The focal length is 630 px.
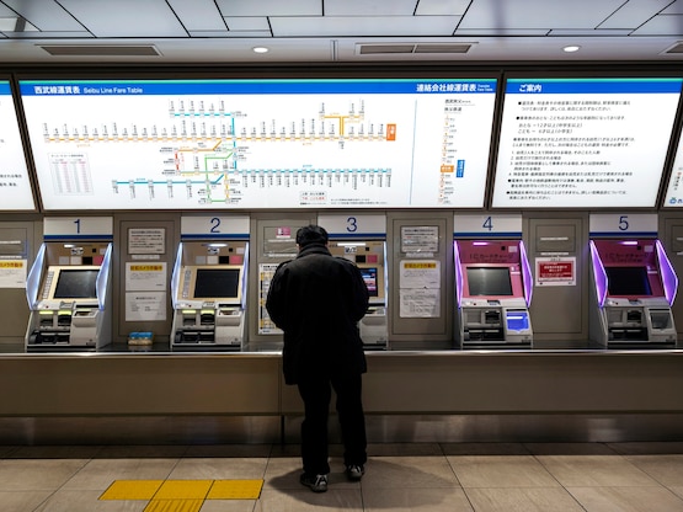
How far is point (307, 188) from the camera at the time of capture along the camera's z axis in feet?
15.6

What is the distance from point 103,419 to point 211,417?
768mm

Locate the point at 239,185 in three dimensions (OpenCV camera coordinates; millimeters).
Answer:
(-774, -535, 4757)

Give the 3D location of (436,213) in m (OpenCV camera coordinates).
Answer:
(0.73, -0.33, 4.91)

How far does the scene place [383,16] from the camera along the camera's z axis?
12.3ft

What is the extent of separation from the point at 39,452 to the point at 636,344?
14.0 feet

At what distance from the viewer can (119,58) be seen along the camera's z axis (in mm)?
4434

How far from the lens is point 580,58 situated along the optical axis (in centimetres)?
461

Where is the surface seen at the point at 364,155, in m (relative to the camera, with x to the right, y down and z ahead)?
(0.17, -0.75, 4.72)

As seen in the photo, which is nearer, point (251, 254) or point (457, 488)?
point (457, 488)

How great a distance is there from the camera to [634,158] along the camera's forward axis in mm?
4795

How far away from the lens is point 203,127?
15.3 feet

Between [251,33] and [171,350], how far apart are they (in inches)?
86.4

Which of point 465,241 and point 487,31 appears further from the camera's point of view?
point 465,241

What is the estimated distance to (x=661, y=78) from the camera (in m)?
4.67

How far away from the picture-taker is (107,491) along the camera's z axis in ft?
12.0

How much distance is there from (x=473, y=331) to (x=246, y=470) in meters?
1.82

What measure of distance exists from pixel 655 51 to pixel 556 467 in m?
2.92

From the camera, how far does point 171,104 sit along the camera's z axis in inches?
182

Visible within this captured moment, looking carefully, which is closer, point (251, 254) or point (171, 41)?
point (171, 41)

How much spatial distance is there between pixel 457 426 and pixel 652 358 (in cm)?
143
